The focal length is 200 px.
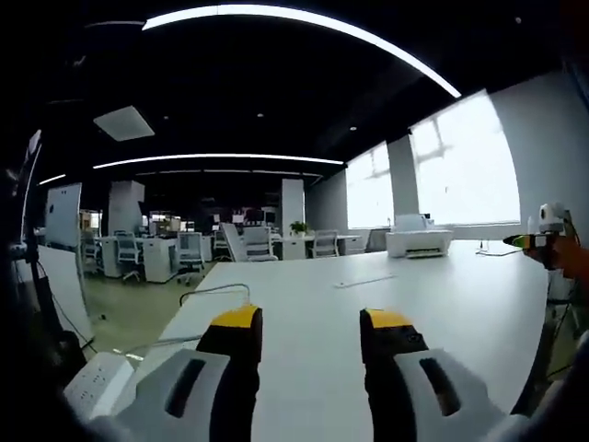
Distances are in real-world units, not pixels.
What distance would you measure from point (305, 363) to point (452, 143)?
3.178 m

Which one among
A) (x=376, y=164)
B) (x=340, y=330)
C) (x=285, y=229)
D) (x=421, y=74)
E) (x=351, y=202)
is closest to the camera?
(x=340, y=330)

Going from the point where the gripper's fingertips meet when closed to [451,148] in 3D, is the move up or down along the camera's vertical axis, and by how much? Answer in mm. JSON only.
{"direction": "up", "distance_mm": 1121}

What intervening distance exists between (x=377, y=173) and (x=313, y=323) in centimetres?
417.3

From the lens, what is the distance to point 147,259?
2473mm

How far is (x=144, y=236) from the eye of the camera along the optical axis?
3066 millimetres

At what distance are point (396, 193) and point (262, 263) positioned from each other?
312.7 centimetres

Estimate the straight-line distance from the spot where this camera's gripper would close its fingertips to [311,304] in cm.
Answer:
36.6

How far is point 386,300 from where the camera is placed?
43.2 cm

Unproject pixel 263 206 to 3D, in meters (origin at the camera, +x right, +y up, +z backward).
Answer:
(-1.381, 0.430, -5.927)

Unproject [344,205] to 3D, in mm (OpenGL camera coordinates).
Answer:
(1032, 412, -5353)

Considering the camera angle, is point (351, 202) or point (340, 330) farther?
point (351, 202)

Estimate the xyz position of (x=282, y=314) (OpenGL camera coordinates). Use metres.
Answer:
(-0.057, -0.207, -0.389)

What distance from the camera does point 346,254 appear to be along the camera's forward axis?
364.4 cm

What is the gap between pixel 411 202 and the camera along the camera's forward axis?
3.020 m

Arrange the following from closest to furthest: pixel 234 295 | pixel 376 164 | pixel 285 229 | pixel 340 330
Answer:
1. pixel 340 330
2. pixel 234 295
3. pixel 376 164
4. pixel 285 229

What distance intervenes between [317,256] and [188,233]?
240.5 centimetres

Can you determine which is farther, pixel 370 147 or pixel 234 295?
pixel 370 147

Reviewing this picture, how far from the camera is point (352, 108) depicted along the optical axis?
2.787 meters

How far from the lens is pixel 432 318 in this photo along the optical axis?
28.9 centimetres

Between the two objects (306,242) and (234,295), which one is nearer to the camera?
(234,295)

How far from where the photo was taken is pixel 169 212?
4.767 metres

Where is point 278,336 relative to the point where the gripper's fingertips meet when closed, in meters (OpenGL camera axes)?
(-0.049, -0.151, -0.166)

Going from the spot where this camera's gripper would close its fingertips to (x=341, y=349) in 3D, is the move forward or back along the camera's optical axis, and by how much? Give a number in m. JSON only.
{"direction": "forward", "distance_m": 0.120}

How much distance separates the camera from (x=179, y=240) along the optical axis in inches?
114.16

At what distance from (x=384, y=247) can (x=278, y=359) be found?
2994mm

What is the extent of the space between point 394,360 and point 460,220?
9.679 ft
